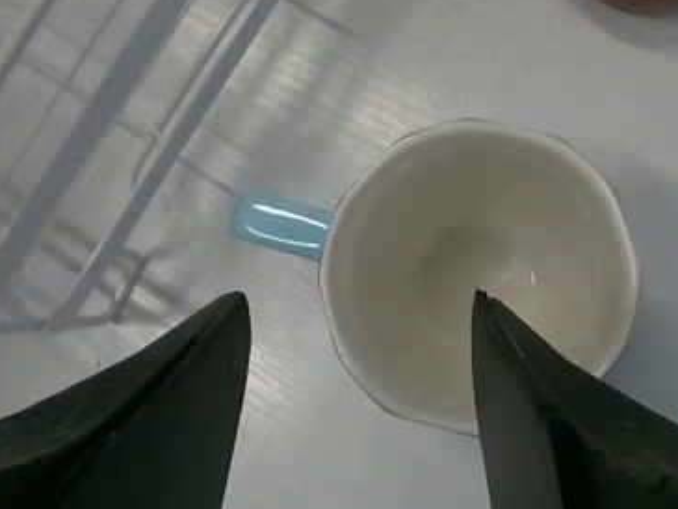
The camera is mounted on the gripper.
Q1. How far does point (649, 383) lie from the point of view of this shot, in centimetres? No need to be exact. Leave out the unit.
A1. 28

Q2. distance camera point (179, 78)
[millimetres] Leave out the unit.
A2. 327

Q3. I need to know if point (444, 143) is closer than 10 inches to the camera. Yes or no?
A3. Yes

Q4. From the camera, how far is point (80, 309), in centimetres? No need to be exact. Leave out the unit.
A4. 33

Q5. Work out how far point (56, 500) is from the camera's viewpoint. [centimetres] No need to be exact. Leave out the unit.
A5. 7

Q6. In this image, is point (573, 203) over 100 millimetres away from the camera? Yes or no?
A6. Yes

